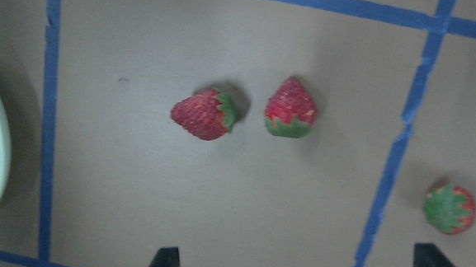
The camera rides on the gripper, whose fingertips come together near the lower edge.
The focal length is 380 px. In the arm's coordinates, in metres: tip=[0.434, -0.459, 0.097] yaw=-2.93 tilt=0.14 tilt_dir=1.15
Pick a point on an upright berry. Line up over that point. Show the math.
Upright berry: at (289, 109)
Going straight down, the gripper lands at: (296, 168)
Gap right in the picture ≈ -0.004 m
Gap up in the picture ≈ 0.048 m
Picture right, in the arm's axes = (cos(yaw), sin(yaw)) = (cos(-2.93), sin(-2.93)) = (-0.978, -0.210)
Picture up, in the arm's axes = (-sin(yaw), cos(yaw)) = (0.210, -0.978)
Move = gap right × picture right + gap up × picture up = -0.004 × (-0.978, -0.210) + 0.048 × (0.210, -0.978) = (0.014, -0.046) m
New position = tip + move = (0.434, -0.459) + (0.014, -0.046) = (0.448, -0.505) m
Distance to move = √(0.014² + (-0.046)²) = 0.048 m
Already lined up (within 0.02 m)? 0.048 ≥ 0.02, so no
